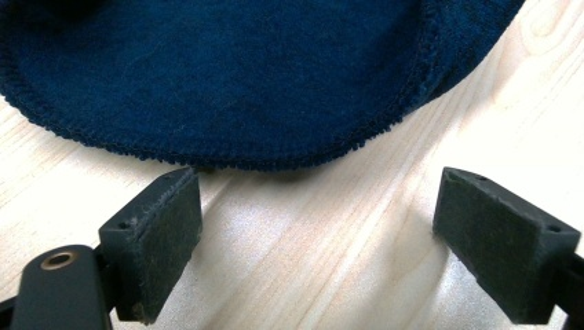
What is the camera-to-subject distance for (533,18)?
14.5 cm

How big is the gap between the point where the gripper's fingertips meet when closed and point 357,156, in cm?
2.0

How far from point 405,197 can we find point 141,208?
0.287ft

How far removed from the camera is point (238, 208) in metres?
0.110

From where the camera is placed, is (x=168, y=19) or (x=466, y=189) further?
(x=168, y=19)

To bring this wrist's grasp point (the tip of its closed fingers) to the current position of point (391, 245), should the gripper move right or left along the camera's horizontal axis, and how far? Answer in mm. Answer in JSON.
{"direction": "right", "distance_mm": 25}

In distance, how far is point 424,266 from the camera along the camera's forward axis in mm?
101

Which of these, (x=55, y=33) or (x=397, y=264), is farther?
(x=55, y=33)

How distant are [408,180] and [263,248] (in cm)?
5.9

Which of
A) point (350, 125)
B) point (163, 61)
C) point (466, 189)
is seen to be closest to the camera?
point (466, 189)

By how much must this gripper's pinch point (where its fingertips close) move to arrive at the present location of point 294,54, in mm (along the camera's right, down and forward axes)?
(-9, -52, 7)

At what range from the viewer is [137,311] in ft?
0.216

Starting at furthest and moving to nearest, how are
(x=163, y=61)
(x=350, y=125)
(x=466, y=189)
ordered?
(x=163, y=61), (x=350, y=125), (x=466, y=189)

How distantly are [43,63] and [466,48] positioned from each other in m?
0.158

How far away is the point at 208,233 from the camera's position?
108 mm

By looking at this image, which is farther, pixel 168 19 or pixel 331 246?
pixel 168 19

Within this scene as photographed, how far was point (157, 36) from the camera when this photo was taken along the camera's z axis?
130 millimetres

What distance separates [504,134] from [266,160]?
98 mm

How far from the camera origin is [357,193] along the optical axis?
11.1cm

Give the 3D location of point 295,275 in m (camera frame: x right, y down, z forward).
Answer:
(0.001, 0.037, 0.101)

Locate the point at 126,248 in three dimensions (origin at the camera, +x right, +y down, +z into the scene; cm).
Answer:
(-3.4, 1.7, 6.1)

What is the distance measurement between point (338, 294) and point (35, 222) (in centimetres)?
11.4

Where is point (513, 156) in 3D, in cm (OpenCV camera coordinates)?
(8.6, -0.4, 11.6)

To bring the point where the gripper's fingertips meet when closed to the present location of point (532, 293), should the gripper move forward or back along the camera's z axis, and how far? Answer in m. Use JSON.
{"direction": "back", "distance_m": 0.051}

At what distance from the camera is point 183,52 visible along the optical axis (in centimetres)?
12.3

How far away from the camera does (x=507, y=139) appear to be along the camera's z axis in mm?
119

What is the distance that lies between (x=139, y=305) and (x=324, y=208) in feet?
0.213
